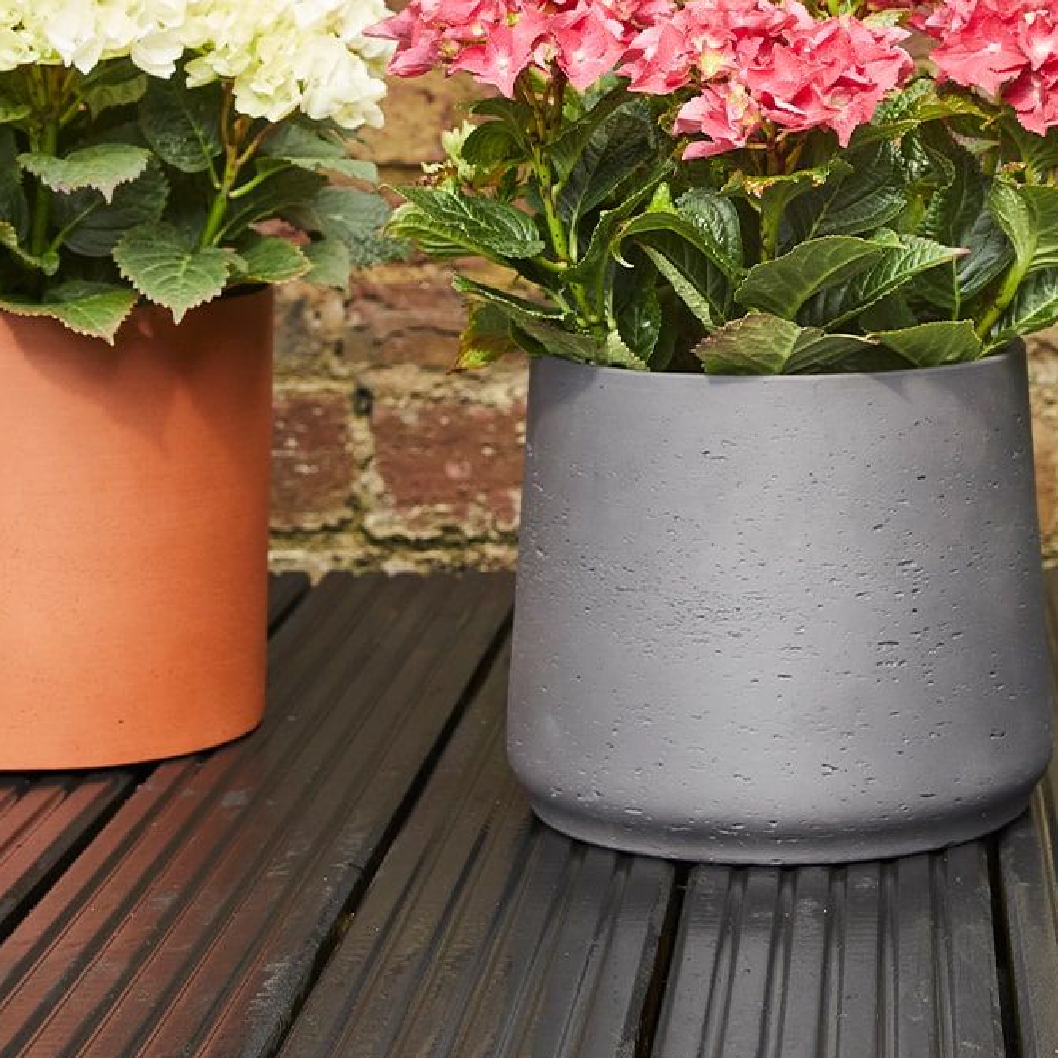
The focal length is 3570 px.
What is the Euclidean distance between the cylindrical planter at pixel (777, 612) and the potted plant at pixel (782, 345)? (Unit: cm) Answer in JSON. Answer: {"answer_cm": 13.3}
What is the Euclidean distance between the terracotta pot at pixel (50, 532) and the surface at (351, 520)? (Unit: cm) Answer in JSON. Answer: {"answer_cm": 66.2}
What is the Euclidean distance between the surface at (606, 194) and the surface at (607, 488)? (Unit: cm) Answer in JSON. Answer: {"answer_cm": 14.9}
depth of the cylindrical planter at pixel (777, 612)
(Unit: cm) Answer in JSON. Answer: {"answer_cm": 176.7}
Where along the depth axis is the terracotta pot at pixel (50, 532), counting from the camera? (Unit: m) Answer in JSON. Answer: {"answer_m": 1.919}
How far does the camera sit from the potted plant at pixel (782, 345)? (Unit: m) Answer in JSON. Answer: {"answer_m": 1.753}
